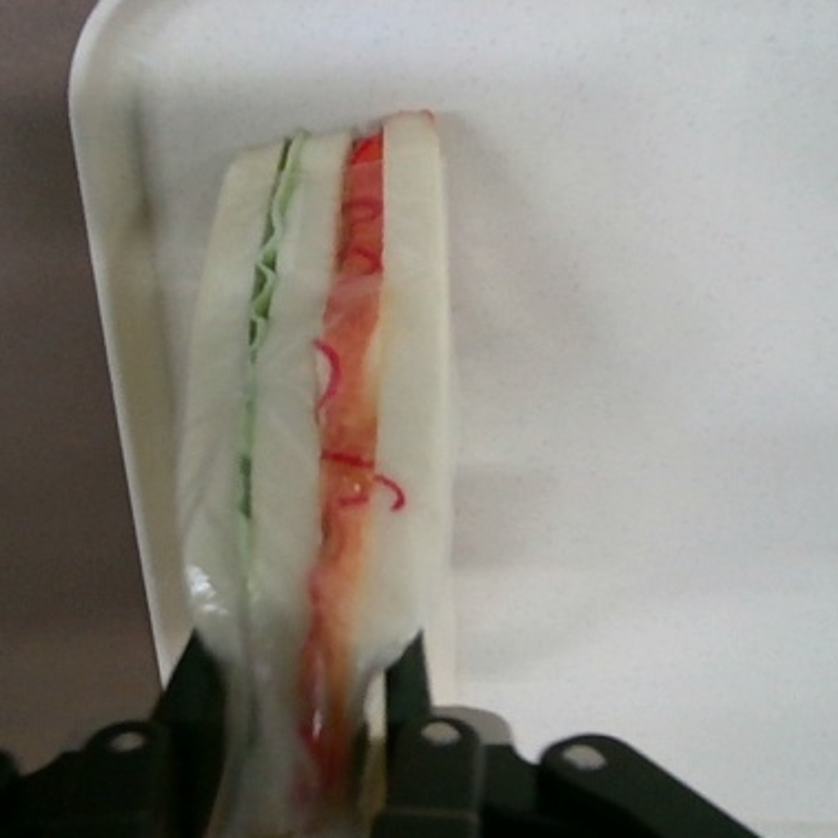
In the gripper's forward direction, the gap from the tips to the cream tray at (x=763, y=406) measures 2.3 inches.
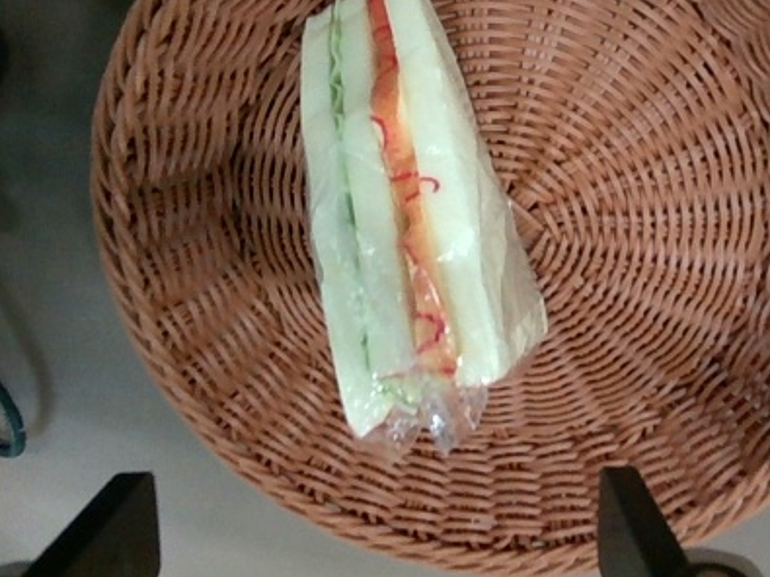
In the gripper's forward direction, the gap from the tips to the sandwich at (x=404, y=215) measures 2.5 inches.
